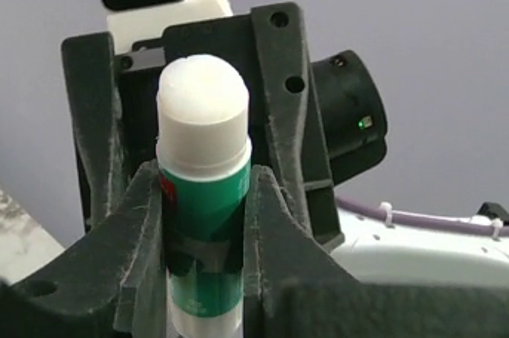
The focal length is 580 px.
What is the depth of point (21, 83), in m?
0.773
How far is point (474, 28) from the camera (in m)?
0.725
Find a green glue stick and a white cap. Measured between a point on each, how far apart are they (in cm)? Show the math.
Green glue stick: pixel (205, 148), depth ≈ 11.3 cm
White cap: pixel (201, 94), depth ≈ 11.1 cm
Difference across the image ≈ 1.1 cm
Depth difference = 11.3 - 11.1 = 0.2 cm
Distance = √(difference across the image² + depth difference²) = √(1.1² + 0.2²) = 1.1 cm
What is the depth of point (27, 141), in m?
0.785
